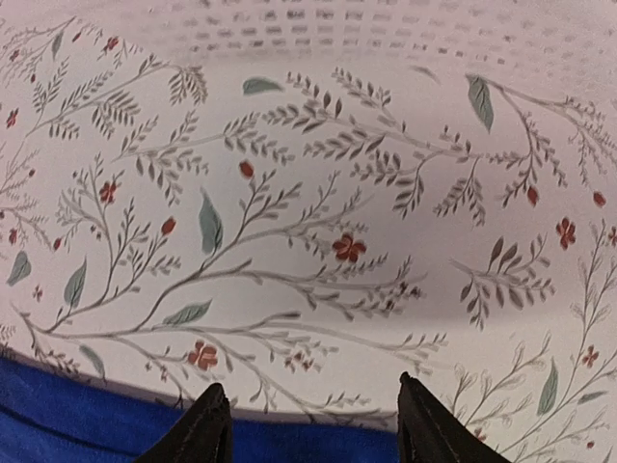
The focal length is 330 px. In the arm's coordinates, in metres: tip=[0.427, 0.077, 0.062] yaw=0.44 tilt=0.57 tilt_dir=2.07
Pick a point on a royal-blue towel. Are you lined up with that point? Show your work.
Royal-blue towel: at (56, 419)
Where the gripper would land: (318, 355)
Error right in the picture ≈ -0.170 m
Error up in the picture ≈ -0.061 m
Picture right, in the arm's axes = (cos(yaw), sin(yaw)) = (cos(0.44), sin(0.44)) = (0.905, 0.426)
Picture up, in the arm's axes = (-sin(yaw), cos(yaw)) = (-0.426, 0.905)
Move = error right × picture right + error up × picture up = -0.170 × (0.905, 0.426) + (-0.061) × (-0.426, 0.905) = (-0.128, -0.128) m
Target = tip + move = (0.427, 0.077) + (-0.128, -0.128) = (0.299, -0.051) m
Length of the move = √((-0.128)² + (-0.128)²) = 0.181 m
Lined up (within 0.02 m)? 0.181 ≥ 0.02, so no
